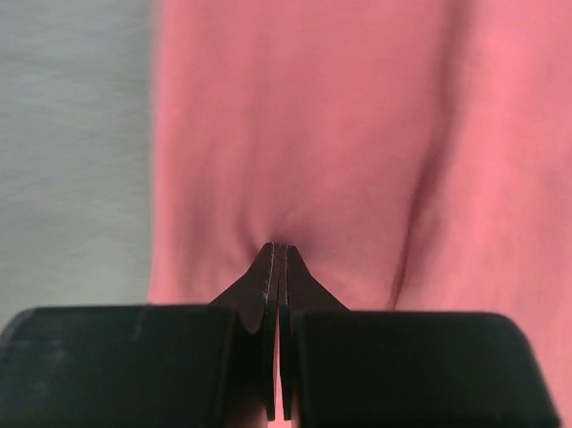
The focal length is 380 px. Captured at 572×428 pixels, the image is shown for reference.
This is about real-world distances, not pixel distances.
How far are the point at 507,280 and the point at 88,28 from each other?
0.628 feet

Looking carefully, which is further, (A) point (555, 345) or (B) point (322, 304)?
(A) point (555, 345)

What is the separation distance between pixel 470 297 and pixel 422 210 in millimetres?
42

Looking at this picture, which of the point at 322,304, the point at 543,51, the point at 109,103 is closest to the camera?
the point at 322,304

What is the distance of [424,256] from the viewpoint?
0.147 m

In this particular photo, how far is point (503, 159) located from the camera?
0.136 m

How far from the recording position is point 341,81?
0.136m

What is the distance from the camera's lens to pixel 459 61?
12.9 centimetres

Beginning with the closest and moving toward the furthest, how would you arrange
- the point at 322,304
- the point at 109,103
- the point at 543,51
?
the point at 322,304 < the point at 543,51 < the point at 109,103

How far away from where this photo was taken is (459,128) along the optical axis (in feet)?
0.441

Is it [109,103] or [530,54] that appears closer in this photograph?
[530,54]

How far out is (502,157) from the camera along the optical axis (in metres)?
0.136

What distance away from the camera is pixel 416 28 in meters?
0.129

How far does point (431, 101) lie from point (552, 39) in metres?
0.042

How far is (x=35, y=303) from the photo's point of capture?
0.584ft

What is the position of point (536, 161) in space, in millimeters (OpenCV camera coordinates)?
(91, -19, 135)

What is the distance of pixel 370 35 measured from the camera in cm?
13.1

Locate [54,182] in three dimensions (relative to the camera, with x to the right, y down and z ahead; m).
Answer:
(-0.100, -0.014, 0.161)

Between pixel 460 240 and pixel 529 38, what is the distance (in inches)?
2.90

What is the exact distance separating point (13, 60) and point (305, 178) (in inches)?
5.02

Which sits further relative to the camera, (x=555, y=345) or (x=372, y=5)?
(x=555, y=345)

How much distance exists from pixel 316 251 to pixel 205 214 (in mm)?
48

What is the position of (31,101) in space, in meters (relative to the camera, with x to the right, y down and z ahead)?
(-0.105, -0.047, 0.154)
